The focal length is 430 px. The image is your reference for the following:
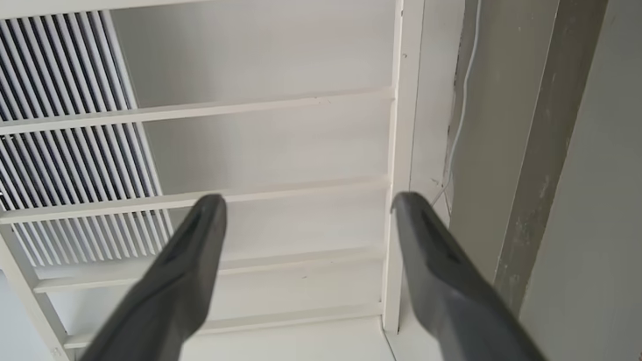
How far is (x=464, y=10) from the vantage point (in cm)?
87.7

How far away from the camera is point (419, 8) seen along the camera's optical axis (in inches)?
27.21

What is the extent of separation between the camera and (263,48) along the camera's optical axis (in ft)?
3.086

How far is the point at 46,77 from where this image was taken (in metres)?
0.758

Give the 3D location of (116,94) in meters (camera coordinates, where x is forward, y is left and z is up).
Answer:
(0.794, 0.391, 0.164)

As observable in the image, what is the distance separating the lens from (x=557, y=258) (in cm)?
77.6

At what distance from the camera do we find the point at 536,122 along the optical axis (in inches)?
26.66

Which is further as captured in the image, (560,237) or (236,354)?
(236,354)

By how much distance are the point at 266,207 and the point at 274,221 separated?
0.045m

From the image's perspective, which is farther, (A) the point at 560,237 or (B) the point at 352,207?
(B) the point at 352,207

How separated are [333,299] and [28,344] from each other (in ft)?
2.619

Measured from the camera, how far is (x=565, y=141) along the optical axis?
27.51 inches

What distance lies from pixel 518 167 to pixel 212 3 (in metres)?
0.670

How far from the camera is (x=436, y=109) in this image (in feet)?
3.434

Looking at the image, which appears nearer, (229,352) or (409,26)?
(409,26)

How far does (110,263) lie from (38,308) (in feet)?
0.587

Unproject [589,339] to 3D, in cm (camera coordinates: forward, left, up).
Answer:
(71.3, -43.1, -25.6)

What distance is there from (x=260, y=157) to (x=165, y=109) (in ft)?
1.191

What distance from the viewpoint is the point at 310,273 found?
1114 millimetres

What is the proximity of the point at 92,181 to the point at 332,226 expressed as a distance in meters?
0.600

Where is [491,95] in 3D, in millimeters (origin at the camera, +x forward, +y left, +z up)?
(795, -309, 153)

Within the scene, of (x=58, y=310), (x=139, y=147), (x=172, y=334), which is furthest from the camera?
(x=58, y=310)

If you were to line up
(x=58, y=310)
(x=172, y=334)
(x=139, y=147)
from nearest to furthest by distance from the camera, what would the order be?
(x=172, y=334)
(x=139, y=147)
(x=58, y=310)
